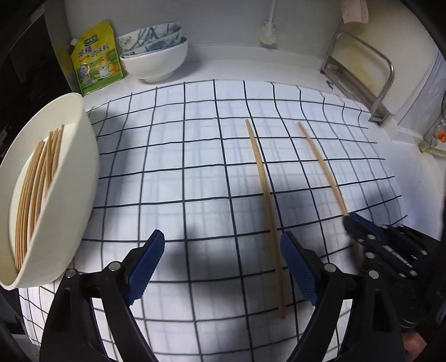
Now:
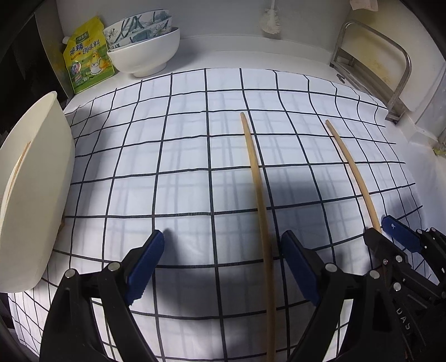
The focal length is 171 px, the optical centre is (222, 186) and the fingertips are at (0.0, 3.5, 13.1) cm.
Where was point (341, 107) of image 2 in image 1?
[328, 113]
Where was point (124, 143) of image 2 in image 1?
[149, 143]
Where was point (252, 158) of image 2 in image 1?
[257, 156]
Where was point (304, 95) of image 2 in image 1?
[296, 104]
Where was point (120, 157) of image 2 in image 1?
[146, 154]
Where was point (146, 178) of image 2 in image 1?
[174, 172]
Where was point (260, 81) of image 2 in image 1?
[260, 92]
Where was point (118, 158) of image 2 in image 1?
[145, 155]
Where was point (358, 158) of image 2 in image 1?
[340, 155]
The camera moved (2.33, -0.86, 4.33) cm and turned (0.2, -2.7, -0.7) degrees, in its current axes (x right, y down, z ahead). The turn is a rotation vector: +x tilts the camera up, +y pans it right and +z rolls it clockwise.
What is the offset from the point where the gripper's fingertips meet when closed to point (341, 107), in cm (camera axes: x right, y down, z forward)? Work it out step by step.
Same point in image 1: (328, 113)
Lens distortion: too large to triangulate
Estimated depth ~ 19.1 cm
Right of the camera ~ 18.0 cm
Down from the camera ~ -11.9 cm
Offset = (right, down, depth) - fingertips = (18.0, -11.9, 19.1) - (0.0, 3.5, 13.1) = (18.0, -15.4, 6.0) cm
Between the fingers? no
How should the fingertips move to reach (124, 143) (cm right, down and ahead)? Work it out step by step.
Same point in image 1: (149, 143)
Lens distortion: too large to triangulate
Estimated depth ~ 16.1 cm
Right of the camera ~ -10.7 cm
Down from the camera ~ -4.7 cm
Offset = (right, down, depth) - fingertips = (-10.7, -4.7, 16.1) - (0.0, 3.5, 13.1) = (-10.7, -8.2, 3.0) cm
Between the fingers? no
